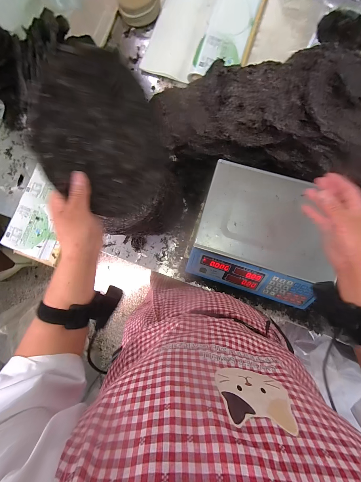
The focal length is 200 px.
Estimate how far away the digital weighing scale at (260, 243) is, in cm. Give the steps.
Endpoints: (196, 233), (333, 273)
True size ≈ 36.8 cm
Apparent size = √((333 − 196)² + (273 − 233)²) = 143 px
Depth = focal length × true size / apparent size = 200 × 36.8 / 143 = 51.5 cm
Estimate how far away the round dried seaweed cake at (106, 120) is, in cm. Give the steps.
Endpoints: (103, 47), (103, 217)
True size ≈ 23.1 cm
Apparent size = 217 − 47 = 170 px
Depth = focal length × true size / apparent size = 200 × 23.1 / 170 = 27.2 cm
